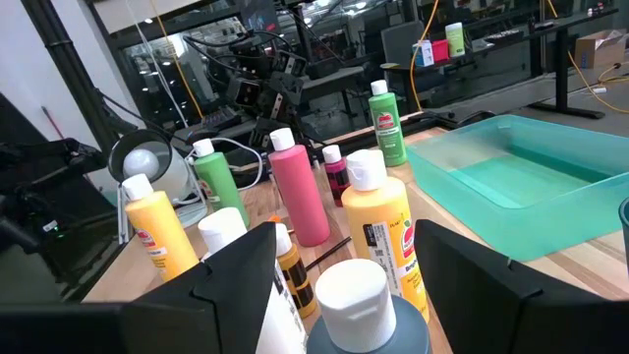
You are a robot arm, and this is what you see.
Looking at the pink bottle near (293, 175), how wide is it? ~0.05 m
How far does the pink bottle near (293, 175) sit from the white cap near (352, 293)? ~0.29 m
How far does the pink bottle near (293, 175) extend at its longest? ~0.17 m
